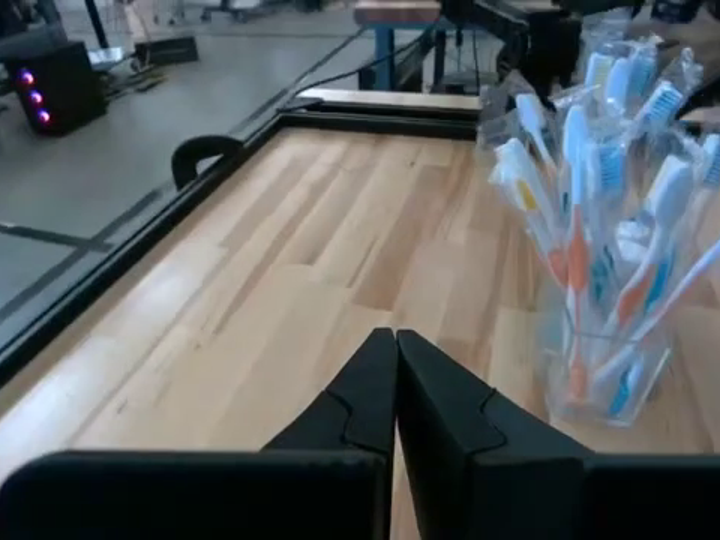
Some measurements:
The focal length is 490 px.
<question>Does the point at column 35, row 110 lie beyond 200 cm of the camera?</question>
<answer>Yes.</answer>
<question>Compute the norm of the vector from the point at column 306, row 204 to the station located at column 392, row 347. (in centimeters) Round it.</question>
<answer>51 cm.</answer>
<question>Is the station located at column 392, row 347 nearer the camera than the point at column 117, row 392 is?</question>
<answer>Yes.</answer>
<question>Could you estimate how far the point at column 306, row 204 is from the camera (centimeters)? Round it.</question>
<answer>59 cm.</answer>
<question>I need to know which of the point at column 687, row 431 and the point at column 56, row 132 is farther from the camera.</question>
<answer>The point at column 56, row 132.</answer>
